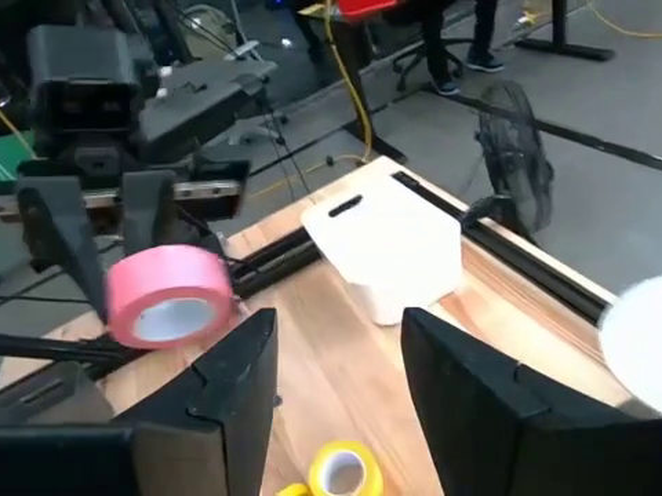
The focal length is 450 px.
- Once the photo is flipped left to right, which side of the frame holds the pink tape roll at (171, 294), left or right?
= right
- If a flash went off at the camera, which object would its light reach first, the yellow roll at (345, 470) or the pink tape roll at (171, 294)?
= the pink tape roll
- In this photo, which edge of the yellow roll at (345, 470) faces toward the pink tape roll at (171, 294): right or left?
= left
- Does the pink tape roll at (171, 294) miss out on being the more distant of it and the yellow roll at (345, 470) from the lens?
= yes
